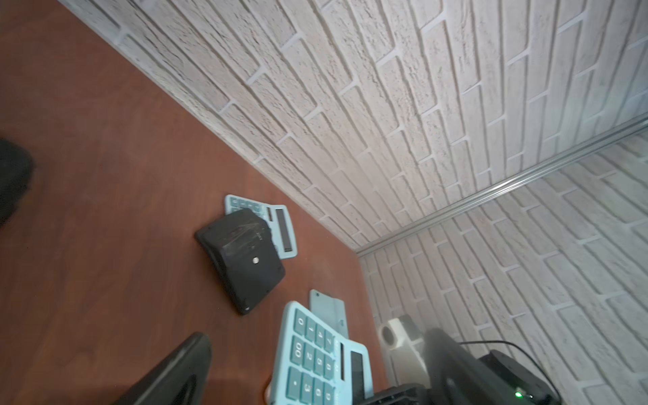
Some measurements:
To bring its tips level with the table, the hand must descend 0.24 m.
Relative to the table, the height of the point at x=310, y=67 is 0.24 m.
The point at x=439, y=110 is 0.44 m above the table.
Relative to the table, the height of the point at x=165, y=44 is 0.05 m.
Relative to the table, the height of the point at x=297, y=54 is 0.23 m.
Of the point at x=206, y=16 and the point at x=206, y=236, the point at x=206, y=16 is higher.
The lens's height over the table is 0.30 m.
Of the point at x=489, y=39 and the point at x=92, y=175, the point at x=489, y=39 is higher.
